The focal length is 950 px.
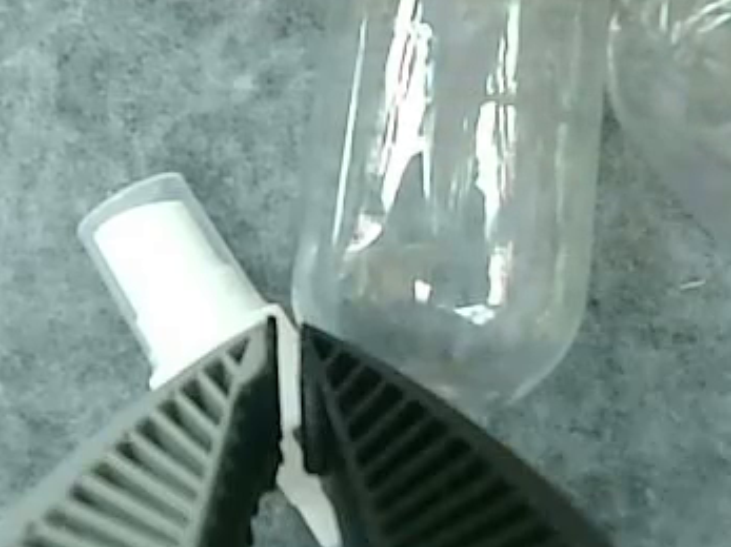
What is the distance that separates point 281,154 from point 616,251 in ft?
0.20

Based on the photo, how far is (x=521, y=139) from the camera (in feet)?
0.48

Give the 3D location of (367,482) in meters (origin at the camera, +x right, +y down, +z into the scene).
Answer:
(0.000, 0.023, 0.104)

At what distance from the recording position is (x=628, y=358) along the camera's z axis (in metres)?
0.16

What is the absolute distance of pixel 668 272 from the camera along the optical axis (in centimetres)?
16.0

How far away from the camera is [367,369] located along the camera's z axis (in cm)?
12.5

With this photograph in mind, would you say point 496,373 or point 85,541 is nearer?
point 85,541

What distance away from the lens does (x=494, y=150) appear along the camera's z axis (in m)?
0.14

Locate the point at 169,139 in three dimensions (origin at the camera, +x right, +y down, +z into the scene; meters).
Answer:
(-0.034, -0.023, 0.165)

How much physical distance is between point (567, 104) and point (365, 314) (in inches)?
1.82

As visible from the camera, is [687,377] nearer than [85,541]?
No

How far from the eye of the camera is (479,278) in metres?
0.14

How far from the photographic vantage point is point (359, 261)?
14.7 cm

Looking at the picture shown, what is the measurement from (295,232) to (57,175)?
42mm

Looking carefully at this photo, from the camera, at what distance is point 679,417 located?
0.16 m

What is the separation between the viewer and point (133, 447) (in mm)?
108

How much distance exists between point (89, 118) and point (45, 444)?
0.06 meters

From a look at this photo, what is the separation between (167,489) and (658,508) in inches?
3.51

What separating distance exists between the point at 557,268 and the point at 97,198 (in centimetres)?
7.9

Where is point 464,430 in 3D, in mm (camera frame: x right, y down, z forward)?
(11, 18, 108)
